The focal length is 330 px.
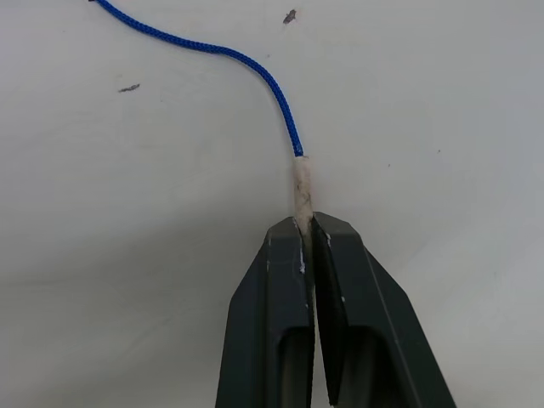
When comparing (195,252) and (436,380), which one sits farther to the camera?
(195,252)

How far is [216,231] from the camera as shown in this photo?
0.099m

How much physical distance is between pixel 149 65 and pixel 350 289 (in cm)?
9.0

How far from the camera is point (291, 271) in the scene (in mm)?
67

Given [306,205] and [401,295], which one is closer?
[401,295]

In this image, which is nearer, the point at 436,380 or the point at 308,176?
the point at 436,380

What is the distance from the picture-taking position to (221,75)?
107mm

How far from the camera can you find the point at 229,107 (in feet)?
0.347

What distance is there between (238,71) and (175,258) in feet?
0.205

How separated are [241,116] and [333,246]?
55 millimetres

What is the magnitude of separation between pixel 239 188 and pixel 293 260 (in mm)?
39

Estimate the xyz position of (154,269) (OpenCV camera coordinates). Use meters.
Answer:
(-0.034, 0.020, 0.095)

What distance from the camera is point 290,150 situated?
0.352 ft

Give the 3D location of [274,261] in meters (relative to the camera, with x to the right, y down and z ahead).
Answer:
(0.000, 0.013, 0.069)

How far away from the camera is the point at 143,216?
3.79 inches

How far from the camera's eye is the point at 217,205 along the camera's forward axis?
100 mm

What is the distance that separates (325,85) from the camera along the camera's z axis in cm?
10.9

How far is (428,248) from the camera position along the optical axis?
115mm

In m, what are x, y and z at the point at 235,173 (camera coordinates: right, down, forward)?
(-0.011, -0.008, 0.102)

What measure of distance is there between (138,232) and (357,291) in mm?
64

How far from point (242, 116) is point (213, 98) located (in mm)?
11
